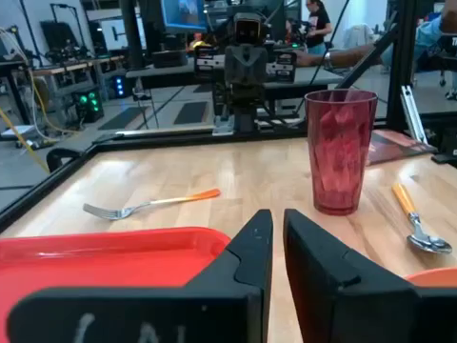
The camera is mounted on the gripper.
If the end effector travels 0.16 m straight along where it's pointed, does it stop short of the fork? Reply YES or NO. YES
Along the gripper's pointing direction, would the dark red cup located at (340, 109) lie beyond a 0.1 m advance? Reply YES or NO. YES
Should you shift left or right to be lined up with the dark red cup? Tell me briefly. Right, judging by the image.
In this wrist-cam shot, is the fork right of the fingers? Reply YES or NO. NO
